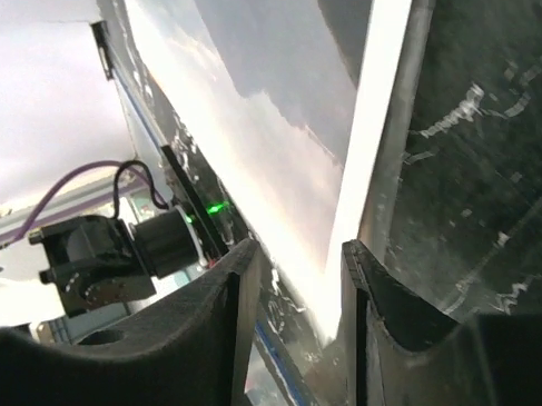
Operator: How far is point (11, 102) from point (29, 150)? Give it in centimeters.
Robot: 9.4
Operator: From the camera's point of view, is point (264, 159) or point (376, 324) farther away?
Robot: point (264, 159)
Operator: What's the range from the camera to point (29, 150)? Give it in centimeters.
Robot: 73.4
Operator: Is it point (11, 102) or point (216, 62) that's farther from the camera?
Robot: point (11, 102)
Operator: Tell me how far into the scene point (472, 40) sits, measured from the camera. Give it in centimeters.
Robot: 10.2
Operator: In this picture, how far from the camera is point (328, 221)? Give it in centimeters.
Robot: 20.7
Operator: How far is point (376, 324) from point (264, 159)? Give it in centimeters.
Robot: 18.1
